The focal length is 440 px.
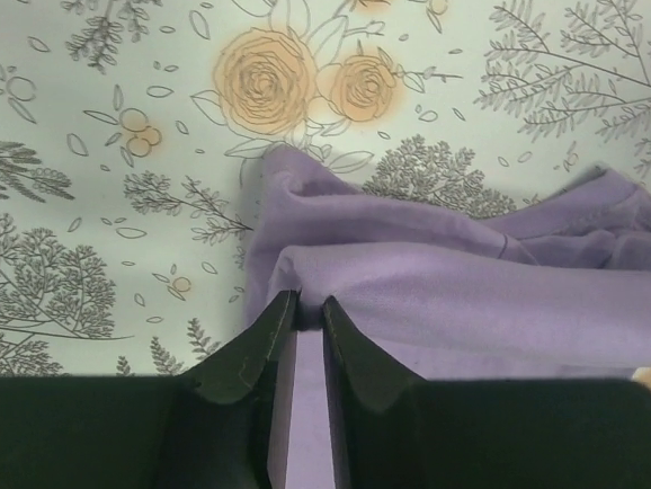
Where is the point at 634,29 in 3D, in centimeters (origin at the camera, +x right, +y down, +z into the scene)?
(14.4, -10.0, 21.0)

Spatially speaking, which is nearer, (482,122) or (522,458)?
(522,458)

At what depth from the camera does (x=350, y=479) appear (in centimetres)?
6.5

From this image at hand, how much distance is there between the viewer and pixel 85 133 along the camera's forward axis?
0.519ft

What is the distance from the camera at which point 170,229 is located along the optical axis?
182mm

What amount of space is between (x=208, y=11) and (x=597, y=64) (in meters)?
0.178

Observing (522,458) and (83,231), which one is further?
(83,231)

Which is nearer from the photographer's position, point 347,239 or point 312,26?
point 312,26

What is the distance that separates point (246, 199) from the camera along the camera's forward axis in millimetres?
187

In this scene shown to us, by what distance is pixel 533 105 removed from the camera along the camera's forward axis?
0.210 meters

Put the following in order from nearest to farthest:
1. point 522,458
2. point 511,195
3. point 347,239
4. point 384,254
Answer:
point 522,458 → point 384,254 → point 347,239 → point 511,195

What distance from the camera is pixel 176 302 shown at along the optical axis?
196 mm

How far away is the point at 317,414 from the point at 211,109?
145 mm

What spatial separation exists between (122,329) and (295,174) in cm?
10.4

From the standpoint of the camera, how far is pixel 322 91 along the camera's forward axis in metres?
0.178

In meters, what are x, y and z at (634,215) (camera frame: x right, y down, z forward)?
(0.173, -0.016, 0.251)

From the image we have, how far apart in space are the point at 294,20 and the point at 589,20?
136 mm

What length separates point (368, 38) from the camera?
6.90 inches

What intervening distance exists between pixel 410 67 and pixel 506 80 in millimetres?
48

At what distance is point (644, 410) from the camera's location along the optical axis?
3.3cm

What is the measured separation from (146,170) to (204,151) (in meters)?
0.023

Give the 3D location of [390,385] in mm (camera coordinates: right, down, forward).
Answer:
(11, 24, 74)

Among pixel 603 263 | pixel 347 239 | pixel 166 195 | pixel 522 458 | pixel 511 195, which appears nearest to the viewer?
pixel 522 458
